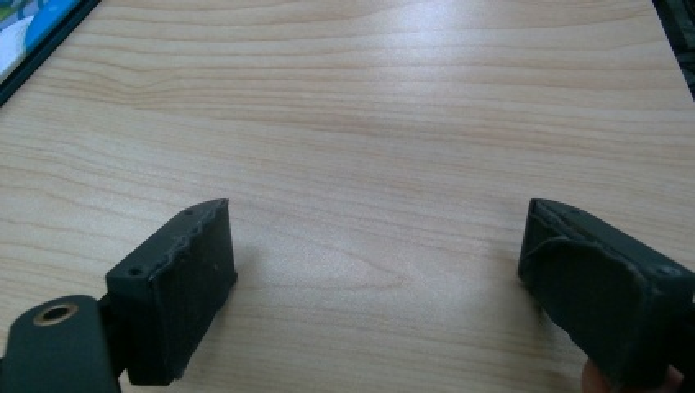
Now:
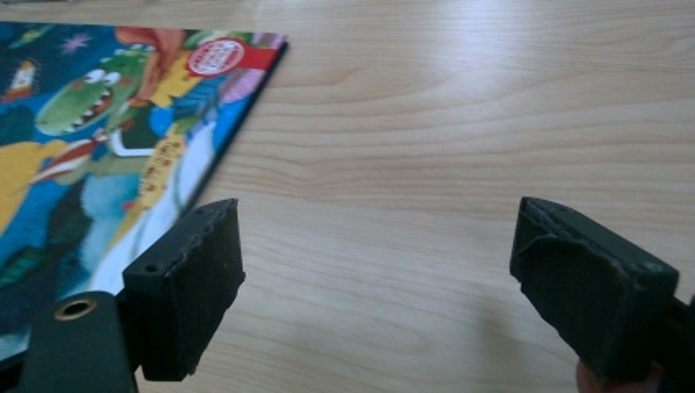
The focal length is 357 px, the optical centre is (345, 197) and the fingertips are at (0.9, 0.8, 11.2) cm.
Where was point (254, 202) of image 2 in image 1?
[73, 108]
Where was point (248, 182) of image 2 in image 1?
[69, 87]
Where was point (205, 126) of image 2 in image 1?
[20, 20]
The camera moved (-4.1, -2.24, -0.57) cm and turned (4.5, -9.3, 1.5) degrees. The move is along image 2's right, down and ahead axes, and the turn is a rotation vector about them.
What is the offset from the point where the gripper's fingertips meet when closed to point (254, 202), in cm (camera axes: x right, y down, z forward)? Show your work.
Same point in image 1: (73, 108)
Lens distortion: small
Corrected for the turn = (73, 108) rotated by (-4.5, 9.3, -1.5) degrees = (157, 150)
Parallax in x = 157 - 254 = -97 px
Pixels from centre = 157 - 345 = -188 px
Depth = (focal length * move right - pixels from centre * move ahead) / parallax = (357 * (-4.1) - (-188) * (-0.57)) / (-97) = (-1463.7 - 107.16) / (-97) = -1570.86 / (-97) = 16.2 cm
Right of the camera = (x - centre x) * depth / focal length = (254 - 345) * 16.2 / 357 = -4.1 cm
Down from the camera = (y - centre y) * depth / focal length = (202 - 197) * 16.2 / 357 = 0.2 cm
Offset = (right, down, depth) - fingertips = (-4.1, 0.2, 16.2) - (0.9, 0.8, 11.2) = (-5.0, -0.6, 5.0) cm
Is that point where the fingertips would close? no
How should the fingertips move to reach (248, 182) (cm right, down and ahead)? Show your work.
Same point in image 1: (69, 87)
Lens distortion: small
Corrected for the turn = (69, 87) rotated by (-4.5, 9.3, -1.5) degrees = (154, 132)
Parallax in x = 154 - 248 = -94 px
Pixels from centre = 154 - 345 = -191 px
Depth = (focal length * move right - pixels from centre * move ahead) / parallax = (357 * (-4.1) - (-191) * (-0.57)) / (-94) = (-1463.7 - 108.87) / (-94) = -1572.57 / (-94) = 16.7 cm
Right of the camera = (x - centre x) * depth / focal length = (248 - 345) * 16.7 / 357 = -4.5 cm
Down from the camera = (y - centre y) * depth / focal length = (182 - 197) * 16.7 / 357 = -0.7 cm
Offset = (right, down, depth) - fingertips = (-4.5, -0.7, 16.7) - (0.9, 0.8, 11.2) = (-5.4, -1.5, 5.5) cm
Is that point where the fingertips would close? no
